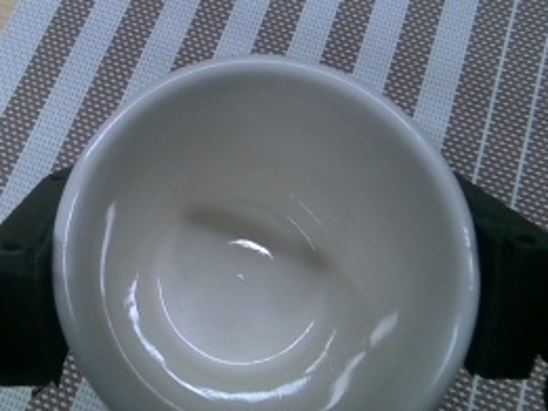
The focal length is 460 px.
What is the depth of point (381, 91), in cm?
14.9
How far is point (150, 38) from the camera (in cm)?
15.5
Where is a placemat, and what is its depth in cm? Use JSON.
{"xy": [477, 9], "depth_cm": 15.7}
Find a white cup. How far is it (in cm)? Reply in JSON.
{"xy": [267, 273], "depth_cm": 9.6}
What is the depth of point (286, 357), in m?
0.089
